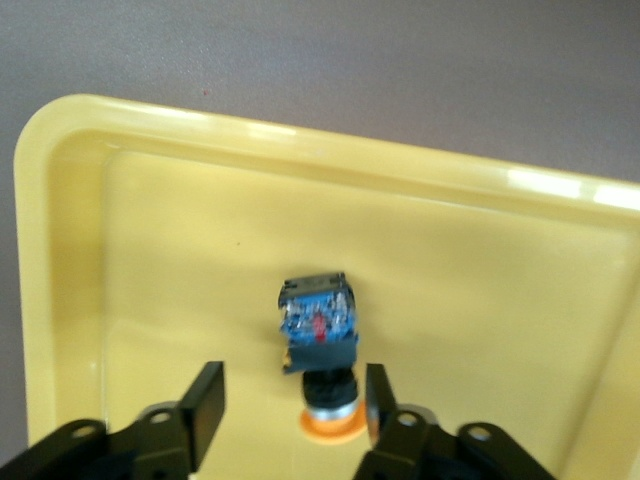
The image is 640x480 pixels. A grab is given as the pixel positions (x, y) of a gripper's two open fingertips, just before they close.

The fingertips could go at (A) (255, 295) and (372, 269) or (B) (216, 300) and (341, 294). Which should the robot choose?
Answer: A

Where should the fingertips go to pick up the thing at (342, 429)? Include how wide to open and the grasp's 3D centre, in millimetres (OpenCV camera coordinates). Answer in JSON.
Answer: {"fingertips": [[266, 349], [375, 342]], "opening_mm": 59, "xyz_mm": [-1, 57, 211]}

